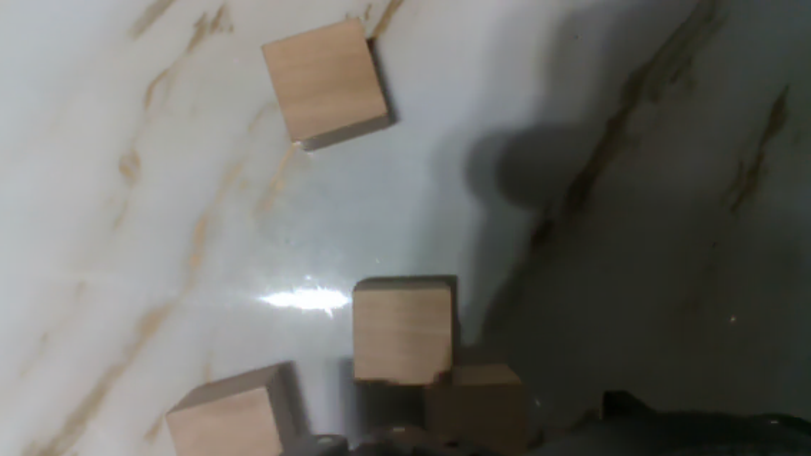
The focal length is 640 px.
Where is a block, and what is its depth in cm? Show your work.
Pixel: (318, 62)
Edge pixels: (278, 101), (374, 70)
Apparent size = √((374 - 278)² + (101 - 70)²) = 101 px
Physical size ≈ 3.0 cm
Distance from the camera = focal length × physical size / apparent size = 640 × 3.0 / 101 = 19.0 cm
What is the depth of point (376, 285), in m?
0.204
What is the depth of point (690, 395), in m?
0.225
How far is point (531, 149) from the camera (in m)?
0.220
